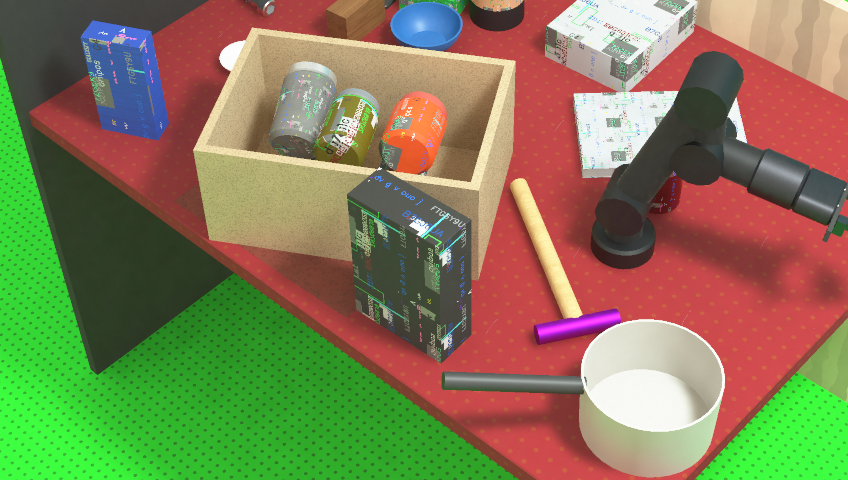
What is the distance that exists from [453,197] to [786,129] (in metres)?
0.589

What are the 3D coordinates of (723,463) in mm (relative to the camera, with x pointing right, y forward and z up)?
(511, 2572, -382)

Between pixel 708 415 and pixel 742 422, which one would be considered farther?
pixel 742 422

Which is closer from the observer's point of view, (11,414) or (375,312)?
(375,312)

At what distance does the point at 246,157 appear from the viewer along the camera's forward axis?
195.6 centimetres

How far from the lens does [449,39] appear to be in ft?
7.769

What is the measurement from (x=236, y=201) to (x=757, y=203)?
726mm

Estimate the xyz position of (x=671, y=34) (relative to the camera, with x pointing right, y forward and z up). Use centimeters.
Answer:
(38.0, 231.5, 31.6)

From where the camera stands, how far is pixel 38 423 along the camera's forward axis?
2.662 metres

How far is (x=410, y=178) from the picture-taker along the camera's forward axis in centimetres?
192.2

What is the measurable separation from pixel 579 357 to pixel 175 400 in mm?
1004

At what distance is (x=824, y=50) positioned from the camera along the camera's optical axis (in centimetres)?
223.9

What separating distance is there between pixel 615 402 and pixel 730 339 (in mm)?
188

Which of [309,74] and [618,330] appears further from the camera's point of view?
[309,74]

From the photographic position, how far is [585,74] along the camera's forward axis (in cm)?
231.1

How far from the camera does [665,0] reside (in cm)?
234.1

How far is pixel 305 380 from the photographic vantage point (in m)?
2.716
